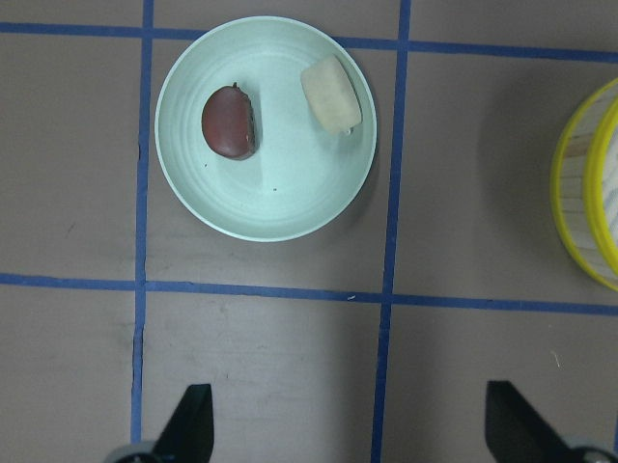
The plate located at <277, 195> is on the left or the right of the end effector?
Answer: left
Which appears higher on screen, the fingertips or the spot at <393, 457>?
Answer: the fingertips
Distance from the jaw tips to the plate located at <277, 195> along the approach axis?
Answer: 27.7cm
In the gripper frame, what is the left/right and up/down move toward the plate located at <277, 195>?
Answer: left 4.5cm, up 6.5cm
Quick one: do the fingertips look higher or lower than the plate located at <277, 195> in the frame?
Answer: lower
